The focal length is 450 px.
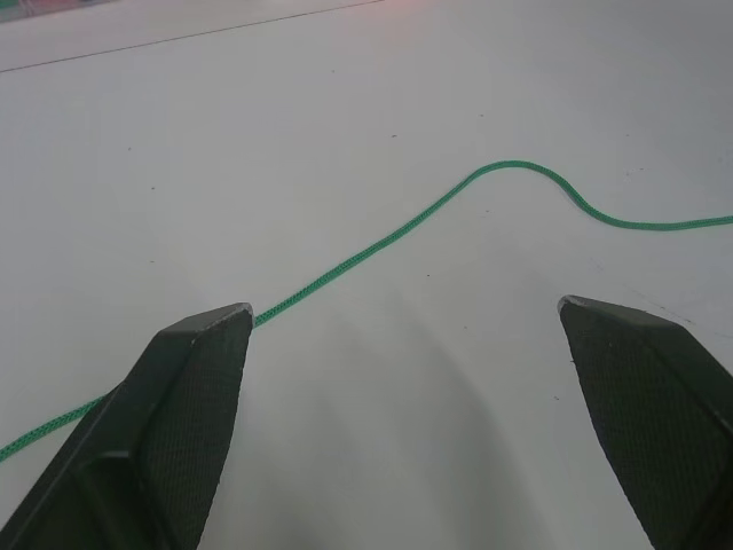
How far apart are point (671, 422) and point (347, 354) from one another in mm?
102

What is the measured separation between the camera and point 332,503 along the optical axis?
4.76 inches

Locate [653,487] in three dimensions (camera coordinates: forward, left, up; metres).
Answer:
(0.070, -0.045, -0.034)

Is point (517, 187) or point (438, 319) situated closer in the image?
point (438, 319)

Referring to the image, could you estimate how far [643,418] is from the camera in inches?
2.84

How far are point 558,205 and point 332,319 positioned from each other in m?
0.121

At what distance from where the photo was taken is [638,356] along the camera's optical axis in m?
0.073

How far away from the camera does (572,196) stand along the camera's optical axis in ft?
0.696

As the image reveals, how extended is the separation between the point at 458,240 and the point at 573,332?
0.097 meters

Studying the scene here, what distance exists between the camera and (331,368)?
149 mm

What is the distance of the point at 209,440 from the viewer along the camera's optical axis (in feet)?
0.244

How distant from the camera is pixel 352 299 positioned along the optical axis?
6.56 inches

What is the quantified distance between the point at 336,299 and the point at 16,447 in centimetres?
10.5

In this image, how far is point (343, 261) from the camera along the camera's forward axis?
0.176 meters

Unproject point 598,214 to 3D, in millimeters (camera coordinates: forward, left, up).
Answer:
(205, -106, 27)

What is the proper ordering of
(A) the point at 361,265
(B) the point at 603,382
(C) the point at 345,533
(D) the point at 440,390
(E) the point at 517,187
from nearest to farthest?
(B) the point at 603,382, (C) the point at 345,533, (D) the point at 440,390, (A) the point at 361,265, (E) the point at 517,187

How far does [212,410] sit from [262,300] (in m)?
0.088

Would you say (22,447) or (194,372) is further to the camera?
(22,447)

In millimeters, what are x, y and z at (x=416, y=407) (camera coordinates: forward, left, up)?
(143, -16, -42)

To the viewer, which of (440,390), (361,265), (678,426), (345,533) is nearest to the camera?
(678,426)

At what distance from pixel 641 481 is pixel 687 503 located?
10mm

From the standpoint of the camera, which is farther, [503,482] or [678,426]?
[503,482]

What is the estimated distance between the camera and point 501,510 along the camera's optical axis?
4.84 inches
